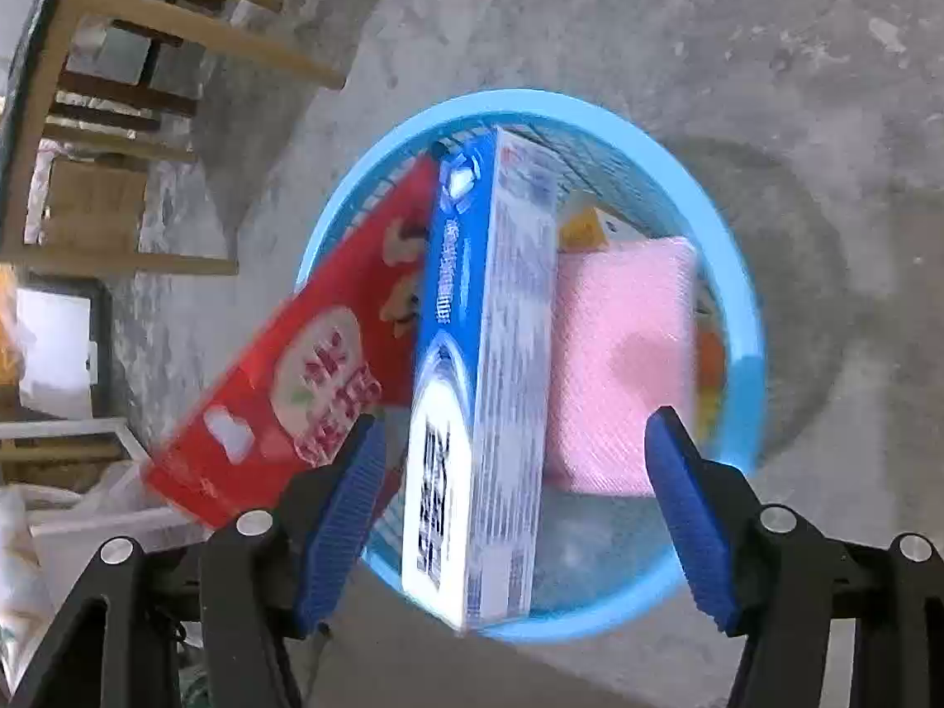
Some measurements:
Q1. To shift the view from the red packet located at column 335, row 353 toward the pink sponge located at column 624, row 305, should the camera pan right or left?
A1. right

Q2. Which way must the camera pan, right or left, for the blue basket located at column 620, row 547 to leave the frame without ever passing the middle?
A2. left

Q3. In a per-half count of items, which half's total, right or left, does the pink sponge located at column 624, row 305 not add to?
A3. left

